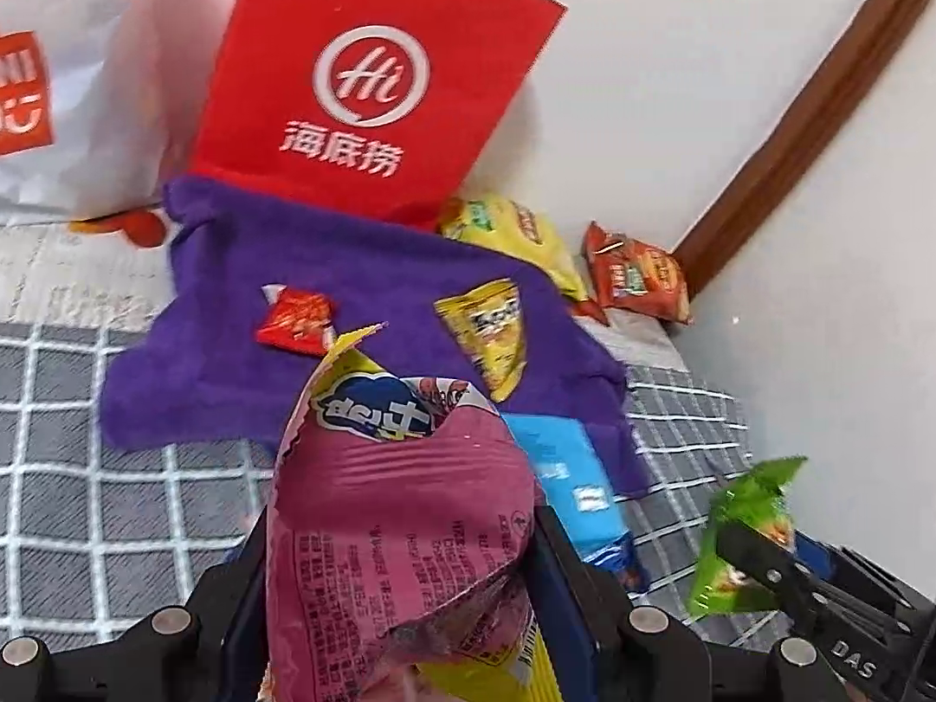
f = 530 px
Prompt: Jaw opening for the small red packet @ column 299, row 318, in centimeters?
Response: I'd say 4.4 cm.

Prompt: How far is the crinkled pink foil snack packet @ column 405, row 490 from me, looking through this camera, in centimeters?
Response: 10.0 cm.

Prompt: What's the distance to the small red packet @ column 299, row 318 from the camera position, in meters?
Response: 0.338 m from the camera.

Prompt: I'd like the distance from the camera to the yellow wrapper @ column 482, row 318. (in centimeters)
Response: Close to 40.0 cm.

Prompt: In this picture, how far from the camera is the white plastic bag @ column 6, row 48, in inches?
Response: Roughly 8.1 in from the viewpoint.

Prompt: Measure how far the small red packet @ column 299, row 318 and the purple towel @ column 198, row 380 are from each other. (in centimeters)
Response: It comes to 9.7 cm.

